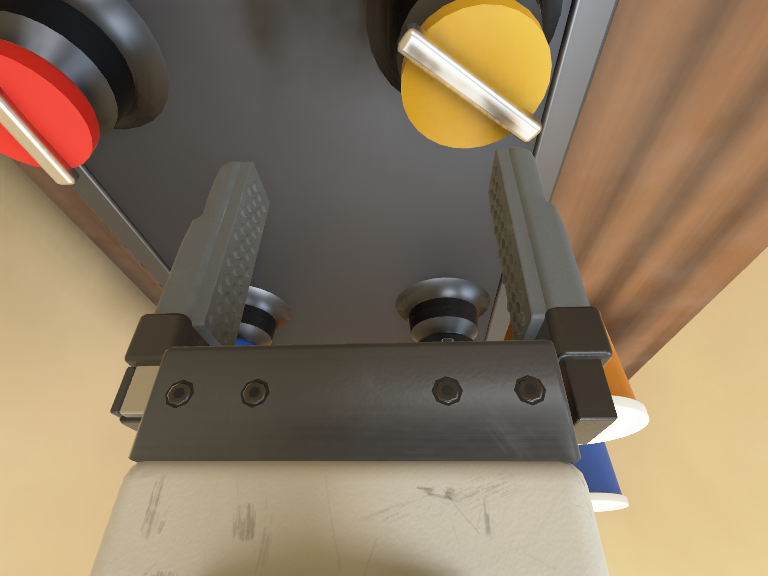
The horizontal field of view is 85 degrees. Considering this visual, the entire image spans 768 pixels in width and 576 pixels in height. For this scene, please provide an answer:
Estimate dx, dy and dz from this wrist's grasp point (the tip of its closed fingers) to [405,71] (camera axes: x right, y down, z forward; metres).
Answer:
(0.009, -0.026, -0.011)

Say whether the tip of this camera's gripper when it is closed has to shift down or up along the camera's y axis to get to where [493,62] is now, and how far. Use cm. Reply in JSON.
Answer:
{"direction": "up", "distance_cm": 2.7}

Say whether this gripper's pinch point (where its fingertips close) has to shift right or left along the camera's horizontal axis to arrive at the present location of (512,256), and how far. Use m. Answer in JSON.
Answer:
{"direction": "right", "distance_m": 0.034}

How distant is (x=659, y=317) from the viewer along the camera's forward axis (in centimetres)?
37.4

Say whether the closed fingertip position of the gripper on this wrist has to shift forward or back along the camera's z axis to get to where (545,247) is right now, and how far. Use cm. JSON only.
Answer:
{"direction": "back", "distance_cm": 3.2}

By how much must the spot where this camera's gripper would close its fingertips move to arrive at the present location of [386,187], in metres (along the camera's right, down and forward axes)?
(0.004, -0.015, 0.076)

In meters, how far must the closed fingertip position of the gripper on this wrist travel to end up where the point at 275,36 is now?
0.068

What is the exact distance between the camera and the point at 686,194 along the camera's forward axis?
0.255 meters

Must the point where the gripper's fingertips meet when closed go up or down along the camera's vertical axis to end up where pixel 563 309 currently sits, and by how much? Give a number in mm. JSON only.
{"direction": "down", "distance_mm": 38}

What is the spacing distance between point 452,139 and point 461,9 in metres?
0.037

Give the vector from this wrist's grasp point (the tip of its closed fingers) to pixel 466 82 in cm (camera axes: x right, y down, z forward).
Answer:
(2.5, -2.2, -1.2)

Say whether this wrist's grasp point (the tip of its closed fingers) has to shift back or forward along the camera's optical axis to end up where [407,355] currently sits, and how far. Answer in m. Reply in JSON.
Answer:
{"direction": "back", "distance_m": 0.055}

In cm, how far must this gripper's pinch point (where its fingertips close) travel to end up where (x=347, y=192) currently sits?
8.2

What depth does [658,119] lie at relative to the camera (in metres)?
0.214

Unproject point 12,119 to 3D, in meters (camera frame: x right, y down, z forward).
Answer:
(-0.112, -0.051, 0.126)

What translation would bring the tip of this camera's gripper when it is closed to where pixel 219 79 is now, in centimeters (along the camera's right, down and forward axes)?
(-6.0, -4.6, 3.4)

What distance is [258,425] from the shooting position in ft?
0.216

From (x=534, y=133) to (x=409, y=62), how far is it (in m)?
0.043

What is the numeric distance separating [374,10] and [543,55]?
0.060m

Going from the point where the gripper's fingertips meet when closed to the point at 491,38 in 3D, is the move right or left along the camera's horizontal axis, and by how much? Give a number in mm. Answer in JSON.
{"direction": "right", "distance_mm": 31}
